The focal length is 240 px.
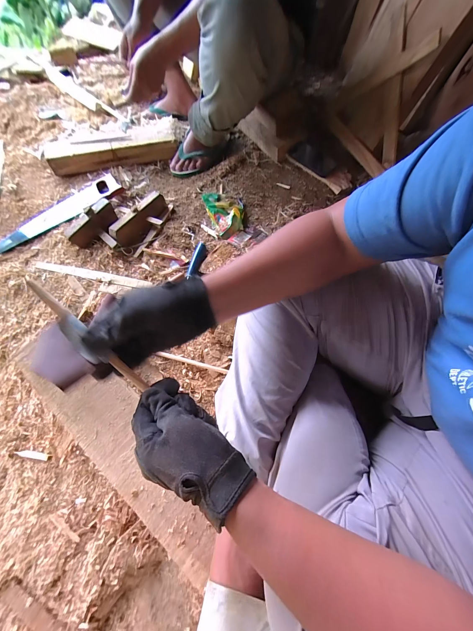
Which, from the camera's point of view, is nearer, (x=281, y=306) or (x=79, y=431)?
(x=281, y=306)

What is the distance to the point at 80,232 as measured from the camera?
649 mm

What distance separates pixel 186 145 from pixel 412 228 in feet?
2.586

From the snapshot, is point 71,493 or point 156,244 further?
point 156,244

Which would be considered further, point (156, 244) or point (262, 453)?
point (156, 244)

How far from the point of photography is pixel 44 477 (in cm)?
48.6

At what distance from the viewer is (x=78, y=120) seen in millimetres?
938

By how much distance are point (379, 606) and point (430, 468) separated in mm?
212

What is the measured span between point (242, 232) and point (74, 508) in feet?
2.392

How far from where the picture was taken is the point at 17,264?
65.9 cm

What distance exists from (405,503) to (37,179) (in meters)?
1.203

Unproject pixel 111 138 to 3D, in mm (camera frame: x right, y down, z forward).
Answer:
(-425, -604, 830)

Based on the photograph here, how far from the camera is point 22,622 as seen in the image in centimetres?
40.0

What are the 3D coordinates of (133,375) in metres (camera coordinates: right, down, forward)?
(-0.121, 0.070, 0.286)

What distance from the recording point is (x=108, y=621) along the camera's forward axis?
408 millimetres

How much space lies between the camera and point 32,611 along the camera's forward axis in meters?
0.406

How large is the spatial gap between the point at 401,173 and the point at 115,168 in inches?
33.46

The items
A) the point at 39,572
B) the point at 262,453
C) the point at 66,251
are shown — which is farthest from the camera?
the point at 66,251

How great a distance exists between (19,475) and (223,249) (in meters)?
0.670

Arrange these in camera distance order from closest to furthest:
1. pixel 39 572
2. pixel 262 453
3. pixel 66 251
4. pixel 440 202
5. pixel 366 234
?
pixel 440 202
pixel 366 234
pixel 262 453
pixel 39 572
pixel 66 251

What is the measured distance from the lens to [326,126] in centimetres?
82.4

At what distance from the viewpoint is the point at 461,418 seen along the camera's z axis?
0.843 ft

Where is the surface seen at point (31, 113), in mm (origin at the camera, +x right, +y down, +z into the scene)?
(-811, -798, 960)
